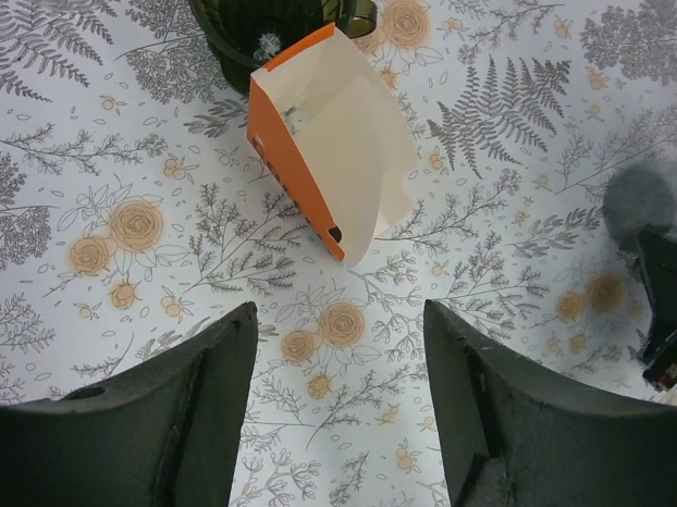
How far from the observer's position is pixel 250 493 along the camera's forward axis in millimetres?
352

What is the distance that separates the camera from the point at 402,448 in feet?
1.230

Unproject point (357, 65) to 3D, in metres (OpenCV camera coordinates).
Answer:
(0.011, -0.104, 0.237)

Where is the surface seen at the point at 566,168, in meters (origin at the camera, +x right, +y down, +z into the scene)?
(0.216, -0.081, 0.398)

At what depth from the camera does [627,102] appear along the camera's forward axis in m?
0.409

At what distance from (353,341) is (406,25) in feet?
0.904

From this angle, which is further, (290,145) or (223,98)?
(223,98)

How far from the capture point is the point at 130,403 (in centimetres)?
6.5

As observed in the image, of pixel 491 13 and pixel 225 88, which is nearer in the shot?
pixel 225 88

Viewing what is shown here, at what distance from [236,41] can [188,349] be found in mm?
278

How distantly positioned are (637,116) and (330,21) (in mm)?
323

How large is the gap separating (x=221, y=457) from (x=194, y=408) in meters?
0.027

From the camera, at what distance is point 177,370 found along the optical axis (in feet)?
0.285

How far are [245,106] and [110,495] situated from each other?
324mm

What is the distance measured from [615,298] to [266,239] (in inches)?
13.48

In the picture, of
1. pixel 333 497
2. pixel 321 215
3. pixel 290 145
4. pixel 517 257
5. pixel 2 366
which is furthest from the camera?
pixel 517 257

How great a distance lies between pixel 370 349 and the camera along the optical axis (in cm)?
36.8

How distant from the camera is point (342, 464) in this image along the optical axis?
14.38 inches

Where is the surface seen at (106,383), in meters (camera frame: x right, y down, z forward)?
(-0.044, 0.025, 0.081)

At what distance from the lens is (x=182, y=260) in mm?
338

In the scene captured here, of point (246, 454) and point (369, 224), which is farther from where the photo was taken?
point (246, 454)

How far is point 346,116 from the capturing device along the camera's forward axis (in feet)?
0.909

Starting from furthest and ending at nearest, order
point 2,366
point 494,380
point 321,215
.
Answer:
point 2,366 → point 321,215 → point 494,380
